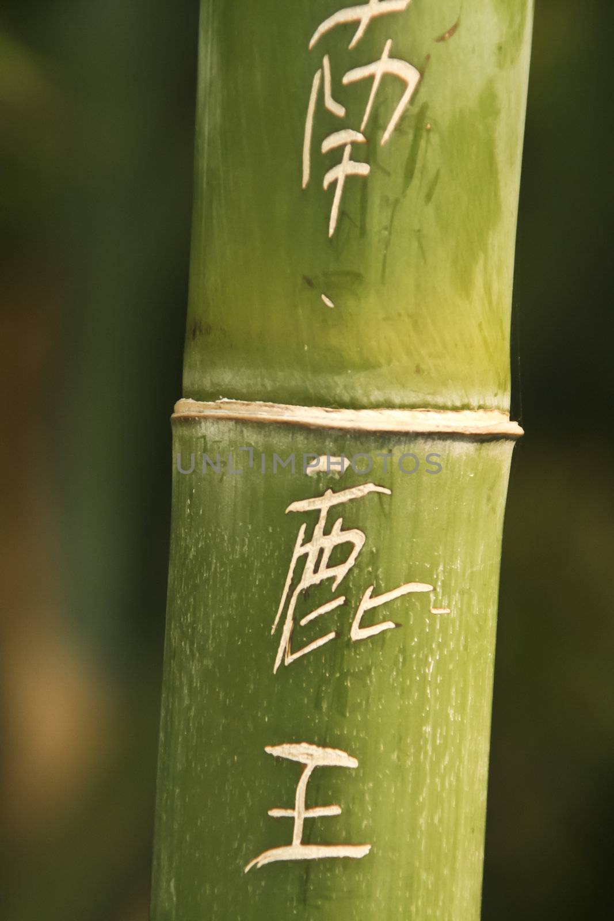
**Question:** Would you say the bamboo internode segment near 357,419 sits under 90 cm away from the camera? (Y/N)
**Answer:** Y

**Question:** Compute the depth of the spot at pixel 611,493 in camera coordinates. No need to be exact.
**Answer:** The depth is 49 cm.

**Question:** Say the depth of the spot at pixel 505,17. No need to be exact.
**Answer:** The spot at pixel 505,17 sits about 39 cm away.

**Question:** In this photo, does the spot at pixel 445,38 lie less than 86 cm from the point the shot was taken from? (Y/N)
**Answer:** Y

